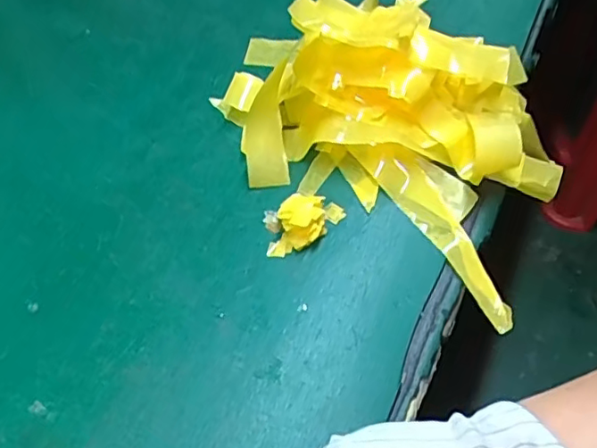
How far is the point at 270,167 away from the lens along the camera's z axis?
0.40 metres

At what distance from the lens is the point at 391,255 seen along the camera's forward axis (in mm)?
364

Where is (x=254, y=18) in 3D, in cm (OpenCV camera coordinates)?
(-3.6, -17.1, 49.1)

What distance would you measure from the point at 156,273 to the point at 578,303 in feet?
3.18

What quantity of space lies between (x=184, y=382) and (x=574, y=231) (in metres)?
1.08

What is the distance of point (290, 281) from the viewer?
0.36 meters

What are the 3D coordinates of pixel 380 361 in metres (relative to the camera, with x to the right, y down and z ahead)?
(0.046, 0.077, 0.329)

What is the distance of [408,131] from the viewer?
378 millimetres

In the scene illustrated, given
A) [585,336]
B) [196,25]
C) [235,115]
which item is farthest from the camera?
[585,336]

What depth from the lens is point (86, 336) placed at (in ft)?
1.14

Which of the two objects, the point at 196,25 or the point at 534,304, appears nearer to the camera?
the point at 196,25

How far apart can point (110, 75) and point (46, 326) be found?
0.708ft

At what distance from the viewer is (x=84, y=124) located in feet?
1.45

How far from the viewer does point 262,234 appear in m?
0.38

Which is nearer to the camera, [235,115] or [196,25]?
[235,115]

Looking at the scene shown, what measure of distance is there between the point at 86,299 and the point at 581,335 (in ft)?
3.16

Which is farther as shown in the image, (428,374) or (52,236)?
(52,236)

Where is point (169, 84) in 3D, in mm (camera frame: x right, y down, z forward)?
(-100, -109, 459)

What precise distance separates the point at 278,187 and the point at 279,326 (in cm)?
10.0

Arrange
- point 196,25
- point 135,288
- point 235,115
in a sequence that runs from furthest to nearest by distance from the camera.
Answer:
point 196,25
point 235,115
point 135,288

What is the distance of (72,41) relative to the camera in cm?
49.5

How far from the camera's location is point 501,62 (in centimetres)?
36.5

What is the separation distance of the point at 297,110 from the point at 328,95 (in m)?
0.04
